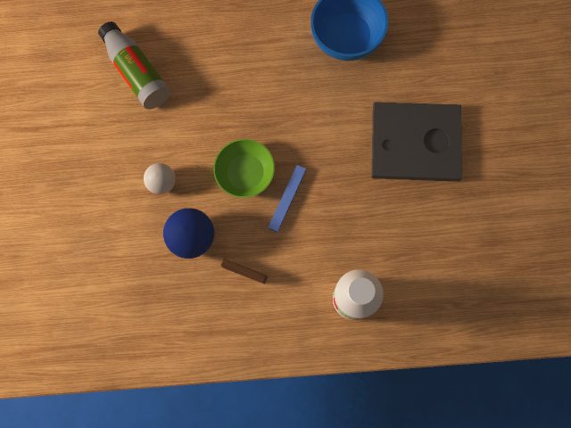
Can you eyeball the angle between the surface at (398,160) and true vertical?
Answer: approx. 90 degrees
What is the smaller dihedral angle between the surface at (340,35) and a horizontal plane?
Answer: approx. 0 degrees
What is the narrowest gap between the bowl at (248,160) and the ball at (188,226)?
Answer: approx. 4 centimeters
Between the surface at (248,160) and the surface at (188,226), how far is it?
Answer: approx. 14 centimeters
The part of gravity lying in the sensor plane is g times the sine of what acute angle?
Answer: approx. 13 degrees
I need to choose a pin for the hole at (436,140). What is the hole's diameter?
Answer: approx. 4 centimeters
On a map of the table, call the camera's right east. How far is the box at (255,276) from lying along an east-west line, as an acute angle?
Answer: approx. 21 degrees
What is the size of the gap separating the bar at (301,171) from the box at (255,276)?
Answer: approx. 6 centimeters
